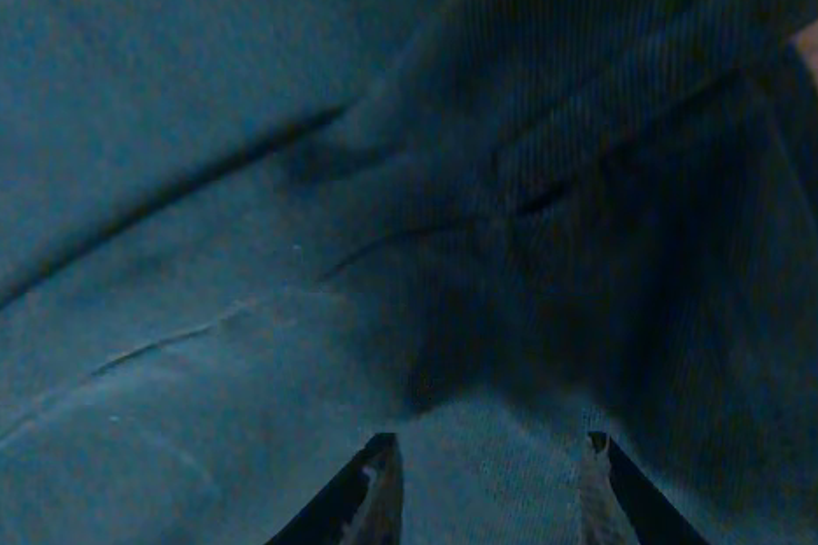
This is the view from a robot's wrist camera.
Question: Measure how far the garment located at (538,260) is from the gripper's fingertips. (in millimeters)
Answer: ~40 millimetres

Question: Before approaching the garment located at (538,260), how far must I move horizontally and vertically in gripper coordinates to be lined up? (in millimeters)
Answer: 9 millimetres to the right, then 28 millimetres up

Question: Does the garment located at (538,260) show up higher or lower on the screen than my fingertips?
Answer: higher

